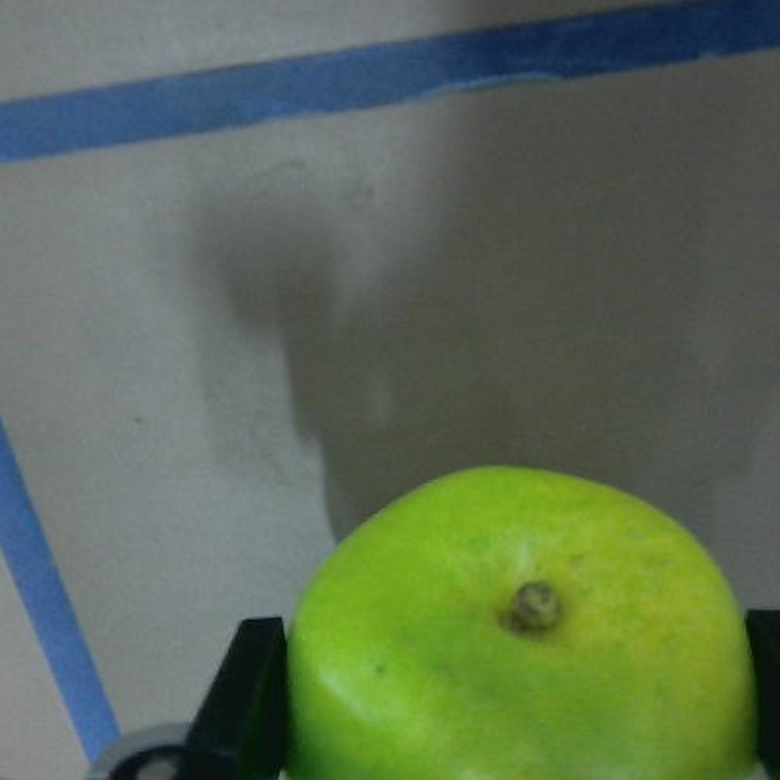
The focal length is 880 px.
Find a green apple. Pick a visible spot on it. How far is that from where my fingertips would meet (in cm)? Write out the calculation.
Where the fingertips would meet: at (511, 644), depth ~ 16.0 cm
Green apple: at (516, 624), depth ~ 13.4 cm
Forward = object depth - fingertip depth = 13.4 - 16.0 = -2.6 cm
Right of the fingertips ~ -0.1 cm
Down from the fingertips ~ -1.3 cm
Distance = sqrt(forward**2 + right**2 + down**2) = sqrt((-2.6)**2 + (-0.1)**2 + (-1.3)**2) = 2.9 cm
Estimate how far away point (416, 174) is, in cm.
15.5
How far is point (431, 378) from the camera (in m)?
0.172
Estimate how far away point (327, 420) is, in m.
0.175
